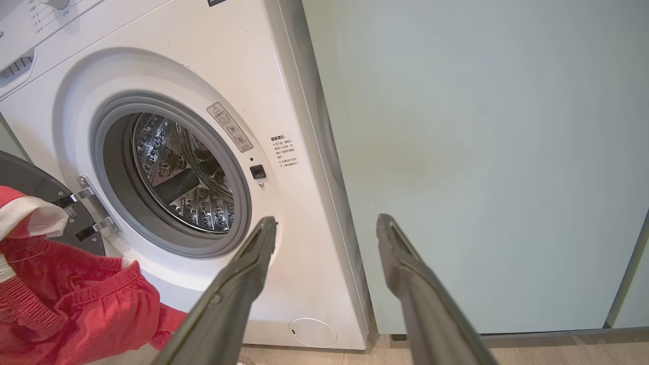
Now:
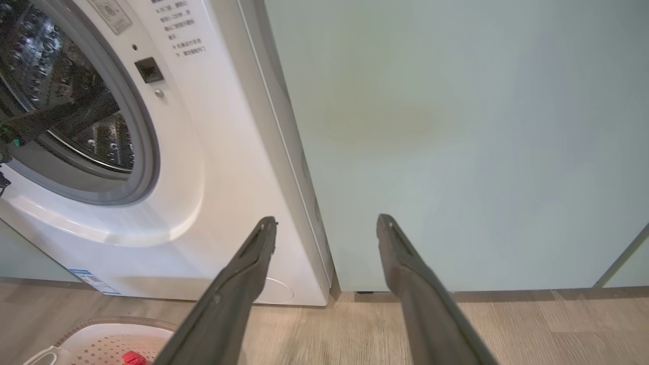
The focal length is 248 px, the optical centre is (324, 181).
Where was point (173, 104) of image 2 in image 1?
[268, 190]
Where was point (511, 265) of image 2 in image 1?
[521, 307]
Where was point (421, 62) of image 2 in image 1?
[423, 166]
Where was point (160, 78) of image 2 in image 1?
[264, 176]
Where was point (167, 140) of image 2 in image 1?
[258, 212]
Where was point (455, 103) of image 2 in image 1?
[449, 188]
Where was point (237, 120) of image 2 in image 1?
[310, 200]
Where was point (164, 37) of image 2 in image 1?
[274, 156]
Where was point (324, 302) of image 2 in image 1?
[363, 346]
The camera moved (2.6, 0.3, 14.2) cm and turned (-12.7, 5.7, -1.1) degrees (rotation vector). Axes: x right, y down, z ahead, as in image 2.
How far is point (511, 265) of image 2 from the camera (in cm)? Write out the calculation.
Match in image 1: (521, 307)
Lens distortion: too large to triangulate
Estimated depth: about 35.8 cm
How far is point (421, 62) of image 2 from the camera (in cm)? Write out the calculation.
Match in image 1: (423, 166)
Lens distortion: small
Corrected for the turn = (423, 166) rotated by (12.7, -5.7, 1.1) degrees = (399, 112)
Disparity in y = 112 - 62 = 50 px
Pixels from centre = 112 - 181 = -69 px
Depth = (focal length * move down - pixels from centre * move ahead) / disparity = (248 * 0.3 - (-69) * 14.2) / 50 = (74.4 - (-979.8)) / 50 = 1054.2 / 50 = 21.1 cm
